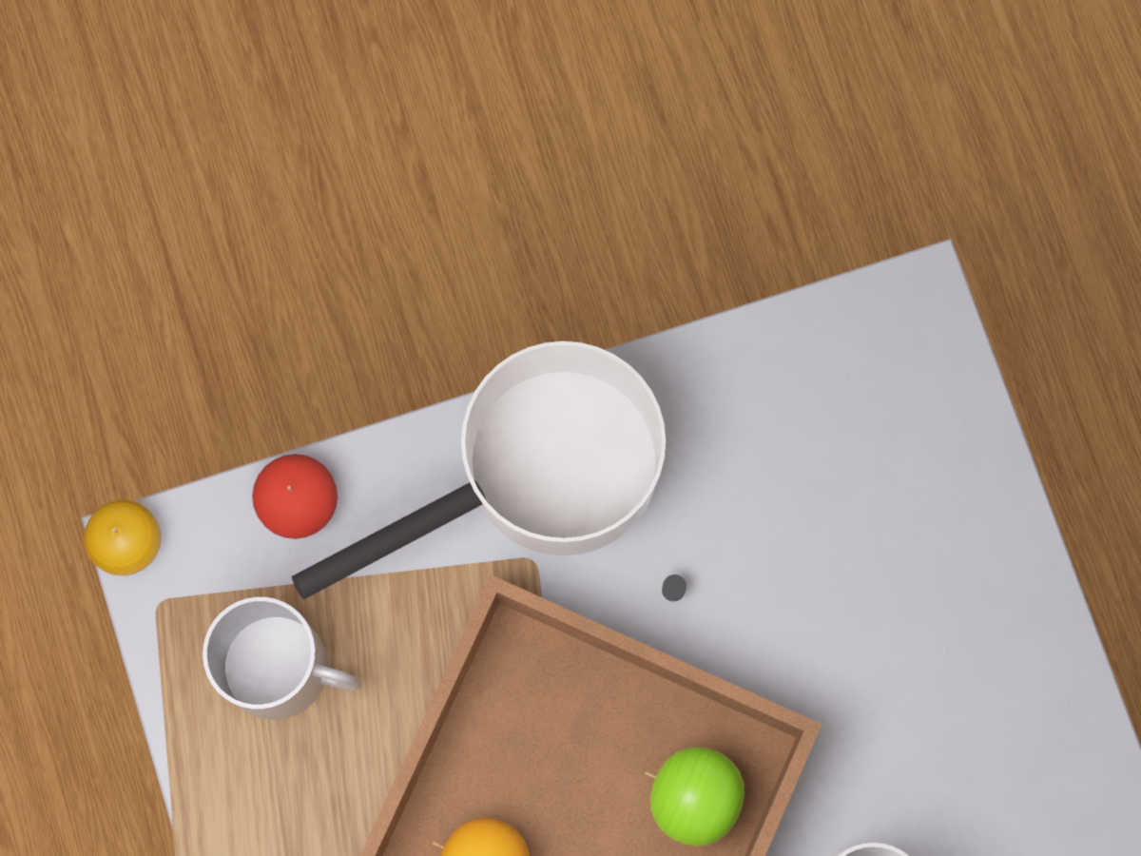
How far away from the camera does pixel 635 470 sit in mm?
2108

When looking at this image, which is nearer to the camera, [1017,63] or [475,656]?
[475,656]

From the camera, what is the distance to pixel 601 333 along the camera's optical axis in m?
2.92

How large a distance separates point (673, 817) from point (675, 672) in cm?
11.8

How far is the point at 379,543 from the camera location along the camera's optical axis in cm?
198.7

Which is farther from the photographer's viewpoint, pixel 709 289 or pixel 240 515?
pixel 709 289

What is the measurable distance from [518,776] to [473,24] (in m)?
1.24

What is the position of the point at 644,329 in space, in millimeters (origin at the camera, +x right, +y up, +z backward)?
(89, 119, -2926)

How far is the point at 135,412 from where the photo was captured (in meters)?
2.90

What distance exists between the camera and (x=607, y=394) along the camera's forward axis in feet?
6.96

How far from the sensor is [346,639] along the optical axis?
2083 mm

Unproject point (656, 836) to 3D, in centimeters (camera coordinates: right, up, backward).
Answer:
(7.3, -34.4, -204.7)

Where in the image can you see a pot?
(539, 459)

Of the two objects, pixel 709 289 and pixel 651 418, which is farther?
pixel 709 289

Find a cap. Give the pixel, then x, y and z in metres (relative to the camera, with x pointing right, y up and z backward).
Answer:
(673, 588), at (0.088, -0.137, -2.069)

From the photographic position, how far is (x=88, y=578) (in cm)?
286.5

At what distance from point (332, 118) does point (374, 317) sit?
0.844 feet

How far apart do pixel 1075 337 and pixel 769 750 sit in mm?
1042

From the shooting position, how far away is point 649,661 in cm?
200.4
